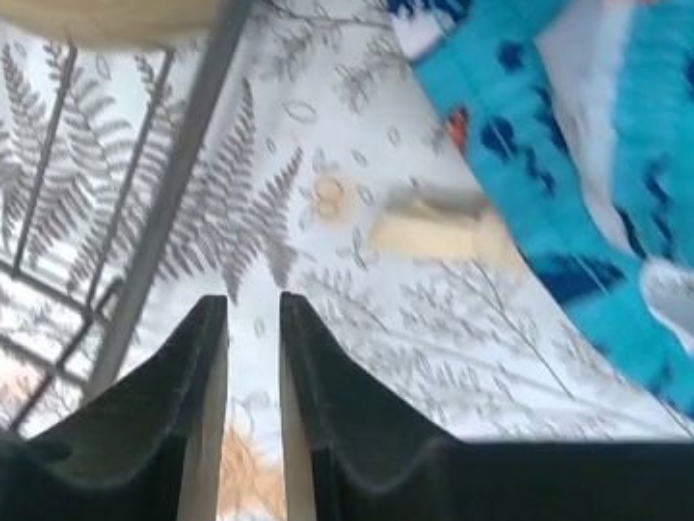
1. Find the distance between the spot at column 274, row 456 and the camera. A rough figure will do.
29 cm
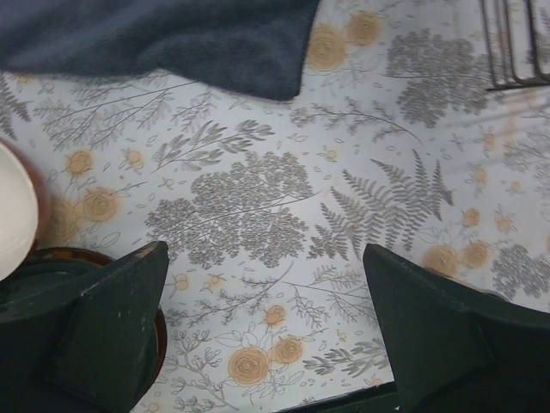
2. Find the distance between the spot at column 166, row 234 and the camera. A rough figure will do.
30 cm
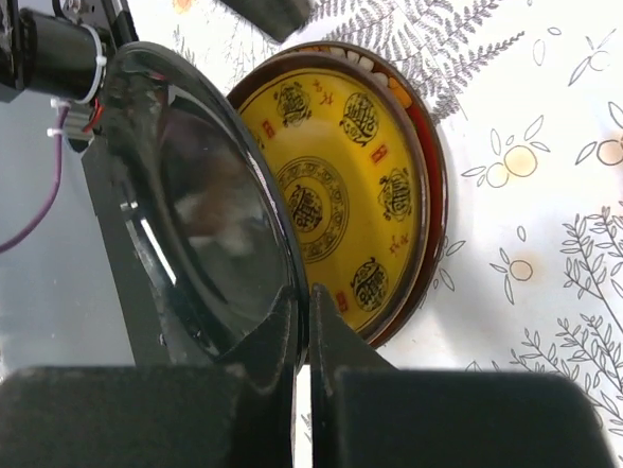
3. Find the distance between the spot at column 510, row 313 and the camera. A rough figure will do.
17 cm
